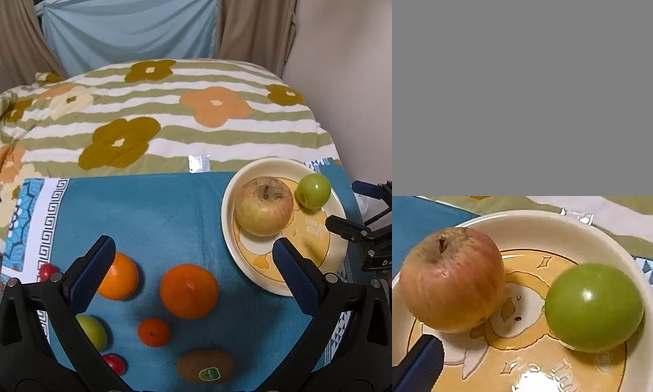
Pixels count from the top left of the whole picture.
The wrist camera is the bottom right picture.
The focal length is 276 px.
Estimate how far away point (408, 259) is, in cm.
16.3
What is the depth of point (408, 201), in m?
0.313
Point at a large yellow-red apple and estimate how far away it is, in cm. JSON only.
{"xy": [452, 278], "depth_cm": 14.6}
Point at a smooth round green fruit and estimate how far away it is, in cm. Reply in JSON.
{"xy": [593, 308], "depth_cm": 13.6}
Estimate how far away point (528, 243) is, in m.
0.221
